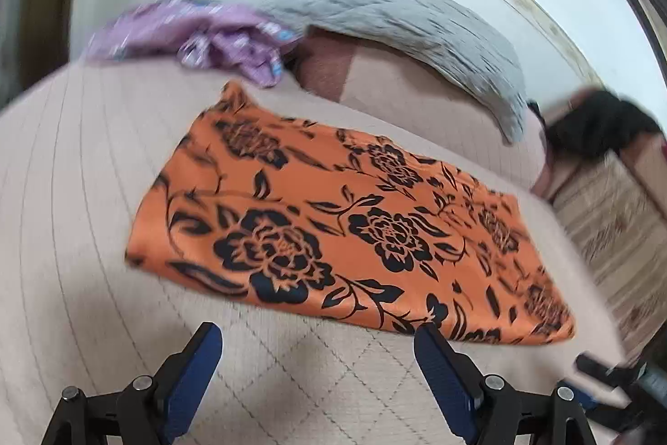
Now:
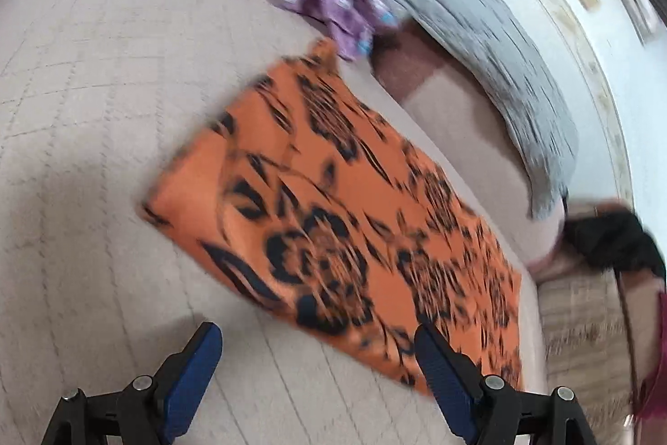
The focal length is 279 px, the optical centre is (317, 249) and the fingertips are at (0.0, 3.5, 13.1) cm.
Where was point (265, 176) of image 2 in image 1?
[201, 203]
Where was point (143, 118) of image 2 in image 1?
[113, 202]
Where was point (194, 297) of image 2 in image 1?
[180, 307]
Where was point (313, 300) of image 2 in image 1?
[268, 279]
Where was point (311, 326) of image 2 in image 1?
[273, 300]
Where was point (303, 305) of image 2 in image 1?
[260, 285]
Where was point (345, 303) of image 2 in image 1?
[300, 273]
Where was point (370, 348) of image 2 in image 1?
[338, 304]
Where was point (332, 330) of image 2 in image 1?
[291, 298]
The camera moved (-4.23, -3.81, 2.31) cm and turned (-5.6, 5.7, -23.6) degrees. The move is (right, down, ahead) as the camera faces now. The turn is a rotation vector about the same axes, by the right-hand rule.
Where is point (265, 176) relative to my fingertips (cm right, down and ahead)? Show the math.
Same point in image 1: (201, 203)
Lens distortion: too large to triangulate
Estimated depth ~ 13.7 cm
Right of the camera = (x - centre x) * depth / focal length = (265 - 317) * 13.7 / 279 = -2.6 cm
Down from the camera = (y - centre y) * depth / focal length = (176 - 249) * 13.7 / 279 = -3.6 cm
Offset = (right, down, depth) - fingertips = (-2.6, -3.6, 13.7) - (0.0, 3.5, 13.1) = (-2.6, -7.1, 0.6) cm
Is that point where the fingertips would close? no
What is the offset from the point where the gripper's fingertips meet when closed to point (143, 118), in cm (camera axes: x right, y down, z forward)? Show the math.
Same point in image 1: (113, 202)
Lens distortion: too large to triangulate
Estimated depth ~ 12.1 cm
Right of the camera ~ -9.7 cm
Down from the camera ~ -7.3 cm
Offset = (right, down, depth) - fingertips = (-9.7, -7.3, 12.1) - (0.0, 3.5, 13.1) = (-9.7, -10.8, -1.0) cm
Is that point where the fingertips would close? no
